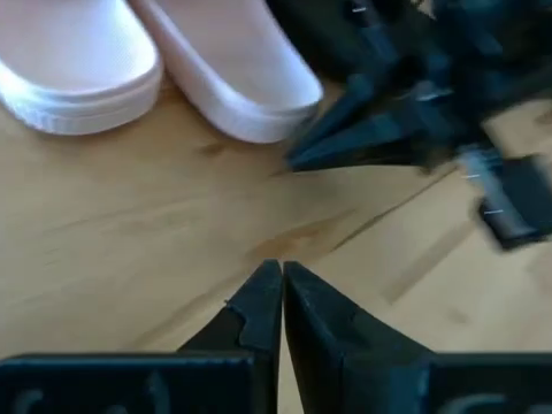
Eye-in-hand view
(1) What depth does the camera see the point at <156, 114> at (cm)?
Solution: Approximately 23cm.
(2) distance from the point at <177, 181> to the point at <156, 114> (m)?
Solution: Roughly 0.05m in a straight line.
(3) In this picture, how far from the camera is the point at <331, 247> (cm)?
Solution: About 24cm.
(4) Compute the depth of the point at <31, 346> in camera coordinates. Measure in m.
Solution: 0.14m from the camera.
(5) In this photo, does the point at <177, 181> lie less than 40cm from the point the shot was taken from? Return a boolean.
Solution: true
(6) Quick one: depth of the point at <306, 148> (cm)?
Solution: The point at <306, 148> sits about 22cm away.
